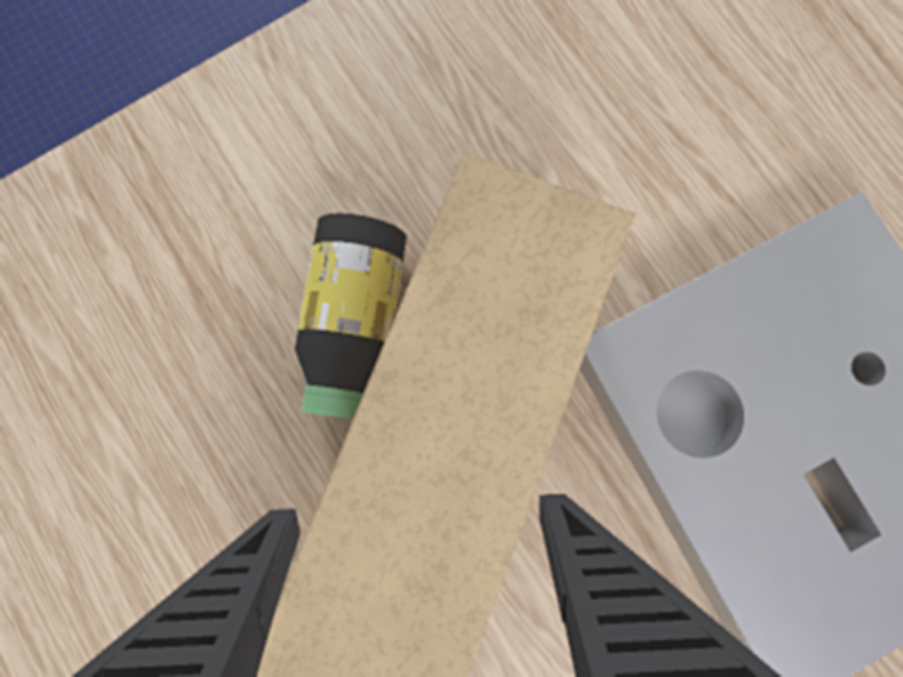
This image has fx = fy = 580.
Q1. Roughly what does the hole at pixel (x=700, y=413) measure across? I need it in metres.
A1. 0.043

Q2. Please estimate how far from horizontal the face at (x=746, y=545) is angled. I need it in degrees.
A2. 0

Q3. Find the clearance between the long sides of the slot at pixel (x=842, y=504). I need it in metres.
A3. 0.018

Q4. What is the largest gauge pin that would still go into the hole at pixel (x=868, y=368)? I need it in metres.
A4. 0.017

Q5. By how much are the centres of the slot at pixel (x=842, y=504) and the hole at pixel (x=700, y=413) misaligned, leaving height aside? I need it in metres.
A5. 0.078

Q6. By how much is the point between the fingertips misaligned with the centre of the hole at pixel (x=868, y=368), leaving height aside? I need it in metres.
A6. 0.215

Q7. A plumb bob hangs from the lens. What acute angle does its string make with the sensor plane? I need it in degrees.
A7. 82

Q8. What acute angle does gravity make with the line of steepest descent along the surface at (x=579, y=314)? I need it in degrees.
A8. 90

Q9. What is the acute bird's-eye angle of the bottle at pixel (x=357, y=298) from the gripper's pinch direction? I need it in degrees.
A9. 79

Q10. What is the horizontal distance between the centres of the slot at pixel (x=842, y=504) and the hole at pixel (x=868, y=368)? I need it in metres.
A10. 0.068

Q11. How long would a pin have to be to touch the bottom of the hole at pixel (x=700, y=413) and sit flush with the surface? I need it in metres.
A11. 0.020

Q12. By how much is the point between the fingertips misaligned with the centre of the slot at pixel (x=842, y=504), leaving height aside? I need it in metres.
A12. 0.192

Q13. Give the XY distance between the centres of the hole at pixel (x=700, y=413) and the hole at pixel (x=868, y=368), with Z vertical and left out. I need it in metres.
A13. 0.087

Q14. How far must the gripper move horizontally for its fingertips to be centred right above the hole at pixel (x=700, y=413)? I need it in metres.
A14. 0.128

